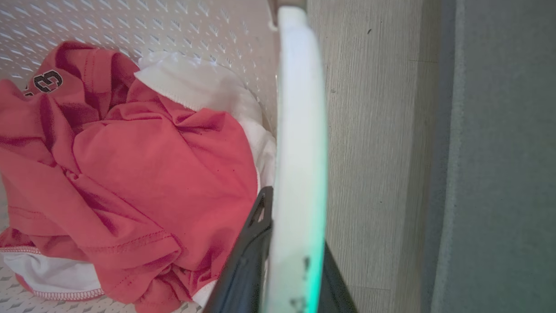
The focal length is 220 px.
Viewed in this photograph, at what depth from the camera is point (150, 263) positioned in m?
0.163

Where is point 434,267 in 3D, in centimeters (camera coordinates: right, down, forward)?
(11.8, 8.4, 16.6)

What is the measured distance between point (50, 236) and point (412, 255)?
37.9cm

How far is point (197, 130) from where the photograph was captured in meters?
0.178

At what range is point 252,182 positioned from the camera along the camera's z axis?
169mm

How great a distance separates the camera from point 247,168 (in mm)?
171

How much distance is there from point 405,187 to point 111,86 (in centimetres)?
34.6

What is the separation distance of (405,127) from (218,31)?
27.0 centimetres

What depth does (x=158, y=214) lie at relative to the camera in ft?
0.543

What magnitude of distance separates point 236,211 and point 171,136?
73 millimetres

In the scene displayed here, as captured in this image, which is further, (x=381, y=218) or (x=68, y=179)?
(x=381, y=218)

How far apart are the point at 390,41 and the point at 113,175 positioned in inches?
14.52

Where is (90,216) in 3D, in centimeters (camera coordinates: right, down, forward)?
(-12.7, 4.0, 14.9)

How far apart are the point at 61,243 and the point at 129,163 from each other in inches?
3.43

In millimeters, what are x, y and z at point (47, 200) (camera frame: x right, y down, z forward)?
(-154, 30, 144)

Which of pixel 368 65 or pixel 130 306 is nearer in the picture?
pixel 130 306

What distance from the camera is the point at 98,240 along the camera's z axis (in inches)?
5.74

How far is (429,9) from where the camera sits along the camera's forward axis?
0.315 metres

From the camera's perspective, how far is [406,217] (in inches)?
11.65

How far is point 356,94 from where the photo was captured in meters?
0.317

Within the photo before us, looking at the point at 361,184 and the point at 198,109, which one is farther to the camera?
the point at 361,184
